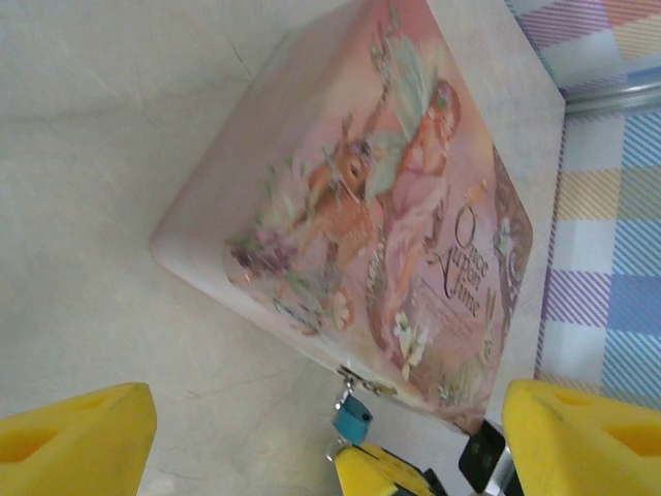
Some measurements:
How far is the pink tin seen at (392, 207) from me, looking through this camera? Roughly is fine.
~8 inches
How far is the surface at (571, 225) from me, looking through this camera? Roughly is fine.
~27 inches
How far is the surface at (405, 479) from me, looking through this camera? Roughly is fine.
~10 inches
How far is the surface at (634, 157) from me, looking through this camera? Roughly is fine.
~26 inches
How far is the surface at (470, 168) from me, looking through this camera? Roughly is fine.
~10 inches
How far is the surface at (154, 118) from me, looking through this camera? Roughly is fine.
~8 inches
